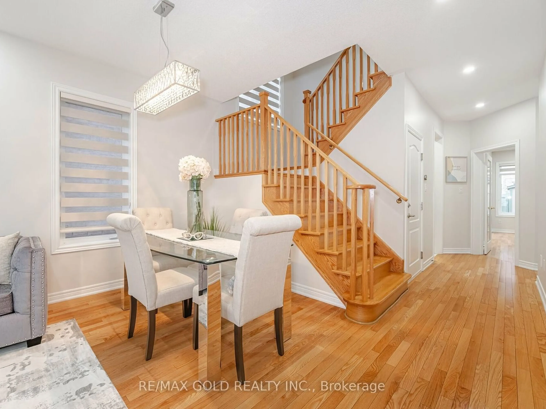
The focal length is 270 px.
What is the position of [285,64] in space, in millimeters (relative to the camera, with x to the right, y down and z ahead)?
(142, -1598, 3083)

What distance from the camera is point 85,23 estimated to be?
7.58ft

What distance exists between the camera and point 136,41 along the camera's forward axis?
2.58 meters

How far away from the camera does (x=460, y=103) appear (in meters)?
4.37

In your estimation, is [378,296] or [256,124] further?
[256,124]

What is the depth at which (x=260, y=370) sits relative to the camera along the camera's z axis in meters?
1.72

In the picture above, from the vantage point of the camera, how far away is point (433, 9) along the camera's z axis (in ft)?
7.37

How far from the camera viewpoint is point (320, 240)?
281cm

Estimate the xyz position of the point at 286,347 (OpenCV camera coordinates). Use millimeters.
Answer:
(99, 1045, 1983)

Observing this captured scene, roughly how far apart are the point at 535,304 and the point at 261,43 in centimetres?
382

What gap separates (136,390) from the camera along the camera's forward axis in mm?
1512

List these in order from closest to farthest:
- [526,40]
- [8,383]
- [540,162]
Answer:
[8,383] → [526,40] → [540,162]

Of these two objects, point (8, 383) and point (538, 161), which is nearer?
point (8, 383)

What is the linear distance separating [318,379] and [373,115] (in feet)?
9.95

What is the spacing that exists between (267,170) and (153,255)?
1.64 meters

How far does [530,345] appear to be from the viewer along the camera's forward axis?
2094 mm

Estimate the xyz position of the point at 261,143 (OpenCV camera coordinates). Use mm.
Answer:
(-157, -775, 3420)

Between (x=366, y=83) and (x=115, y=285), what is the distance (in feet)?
13.8

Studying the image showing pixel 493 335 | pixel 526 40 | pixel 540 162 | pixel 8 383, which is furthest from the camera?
pixel 540 162

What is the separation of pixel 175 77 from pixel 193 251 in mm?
1325

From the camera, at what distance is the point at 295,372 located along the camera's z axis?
5.62 feet

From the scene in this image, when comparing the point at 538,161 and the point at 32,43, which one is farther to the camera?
the point at 538,161

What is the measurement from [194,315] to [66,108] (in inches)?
103
